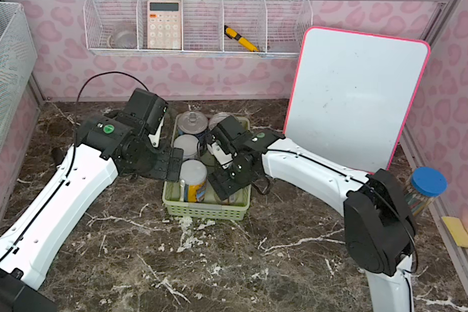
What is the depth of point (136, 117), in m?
0.59
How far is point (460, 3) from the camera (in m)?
0.98
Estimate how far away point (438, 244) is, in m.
0.91
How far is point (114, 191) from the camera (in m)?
1.01
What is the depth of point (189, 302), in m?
0.83
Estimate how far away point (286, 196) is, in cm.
100.3
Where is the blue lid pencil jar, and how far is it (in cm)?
(428, 183), 79.6 cm
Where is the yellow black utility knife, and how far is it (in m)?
(230, 33), 1.007 m
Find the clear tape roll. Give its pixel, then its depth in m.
(126, 40), 0.988 m
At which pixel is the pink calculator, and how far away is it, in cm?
(164, 15), 96.3 cm
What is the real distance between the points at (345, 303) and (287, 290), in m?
0.13
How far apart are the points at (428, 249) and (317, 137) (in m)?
0.37
